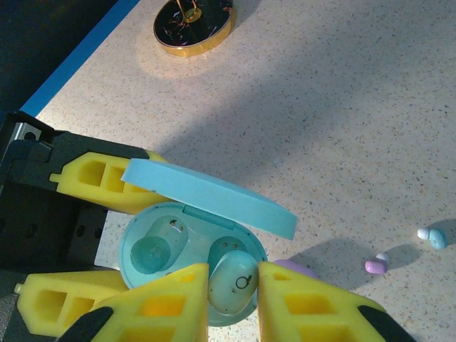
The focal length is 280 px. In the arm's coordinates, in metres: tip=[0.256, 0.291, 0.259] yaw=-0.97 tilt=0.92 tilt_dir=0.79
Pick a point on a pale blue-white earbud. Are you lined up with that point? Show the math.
Pale blue-white earbud: pixel (234, 281)
Spot straight below the gripper: (233, 277)
Gap right in the picture ~ 0.001 m
Gap up in the picture ~ -0.002 m
Picture right, in the arm's axes = (cos(yaw), sin(yaw)) = (cos(-0.97), sin(-0.97)) = (0.565, -0.825)
Picture up, in the arm's axes = (-sin(yaw), cos(yaw)) = (0.825, 0.565)
Move = gap right * picture right + gap up * picture up = 0.001 * (0.565, -0.825) + (-0.002) * (0.825, 0.565) = (-0.001, -0.002) m
New position = tip + move = (0.256, 0.291) + (-0.001, -0.002) = (0.255, 0.289) m
Distance to move = sqrt((-0.001)**2 + (-0.002)**2) = 0.002 m
Lined up (within 0.02 m)? 0.002 < 0.02, so yes
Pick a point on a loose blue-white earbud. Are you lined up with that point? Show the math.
Loose blue-white earbud: pixel (432, 237)
Spot straight below the gripper: (233, 277)
Gap right in the picture ~ 0.154 m
Gap up in the picture ~ 0.051 m
Picture right, in the arm's axes = (cos(yaw), sin(yaw)) = (cos(-0.97), sin(-0.97)) = (0.565, -0.825)
Picture up, in the arm's axes = (-sin(yaw), cos(yaw)) = (0.825, 0.565)
Move = gap right * picture right + gap up * picture up = 0.154 * (0.565, -0.825) + 0.051 * (0.825, 0.565) = (0.129, -0.098) m
New position = tip + move = (0.256, 0.291) + (0.129, -0.098) = (0.385, 0.193) m
Distance to move = sqrt(0.129**2 + (-0.098)**2) = 0.162 m
Lined up (within 0.02 m)? 0.162 >= 0.02, so no
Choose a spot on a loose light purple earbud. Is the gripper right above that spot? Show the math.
Loose light purple earbud: pixel (375, 266)
Spot straight below the gripper: (233, 277)
Gap right in the picture ~ 0.093 m
Gap up in the picture ~ 0.025 m
Picture right, in the arm's axes = (cos(yaw), sin(yaw)) = (cos(-0.97), sin(-0.97)) = (0.565, -0.825)
Picture up, in the arm's axes = (-sin(yaw), cos(yaw)) = (0.825, 0.565)
Move = gap right * picture right + gap up * picture up = 0.093 * (0.565, -0.825) + 0.025 * (0.825, 0.565) = (0.073, -0.063) m
New position = tip + move = (0.256, 0.291) + (0.073, -0.063) = (0.329, 0.228) m
Distance to move = sqrt(0.073**2 + (-0.063)**2) = 0.096 m
Lined up (within 0.02 m)? 0.096 >= 0.02, so no
